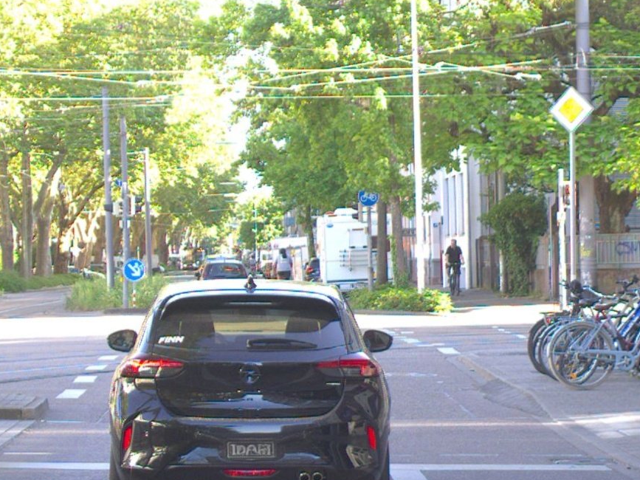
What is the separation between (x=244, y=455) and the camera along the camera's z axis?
1426 cm

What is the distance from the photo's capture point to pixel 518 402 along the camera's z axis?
89.9 feet

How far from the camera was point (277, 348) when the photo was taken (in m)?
14.5

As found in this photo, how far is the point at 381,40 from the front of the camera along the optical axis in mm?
66726

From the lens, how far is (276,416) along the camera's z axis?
14392mm

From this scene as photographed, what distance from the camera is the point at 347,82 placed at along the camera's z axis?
6698 cm

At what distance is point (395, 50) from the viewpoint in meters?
66.8

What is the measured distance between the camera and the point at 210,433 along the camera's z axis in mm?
14392

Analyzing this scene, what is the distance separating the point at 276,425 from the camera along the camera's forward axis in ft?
46.9
